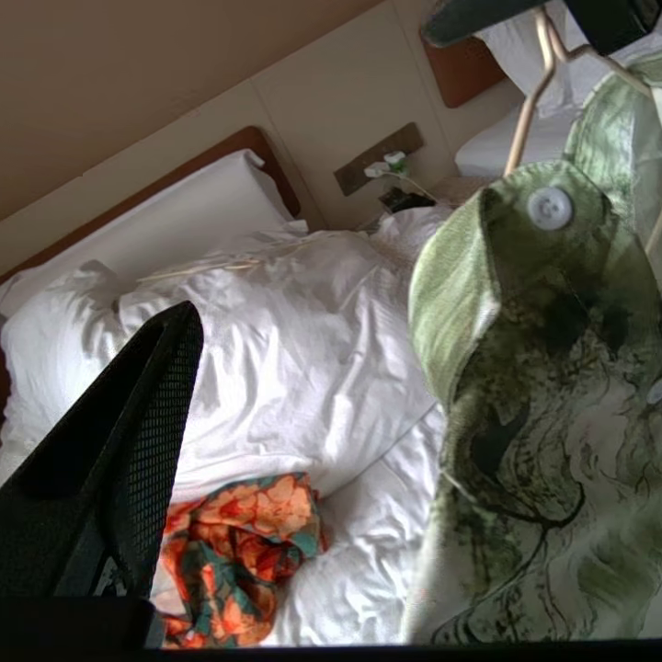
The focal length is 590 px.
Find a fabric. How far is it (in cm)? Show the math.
Position in the image: (244, 534)
Edge pixels: (168, 575), (322, 551)
Span in pixels = √((322 − 168)² + (575 − 551)²) = 156 px
True span ≈ 21.1 cm
Distance from the camera = focal length × true span / span in pixels = 590 × 21.1 / 156 = 79.8 cm
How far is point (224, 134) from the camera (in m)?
1.681
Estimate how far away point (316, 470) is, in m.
0.922
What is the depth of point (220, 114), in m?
1.665
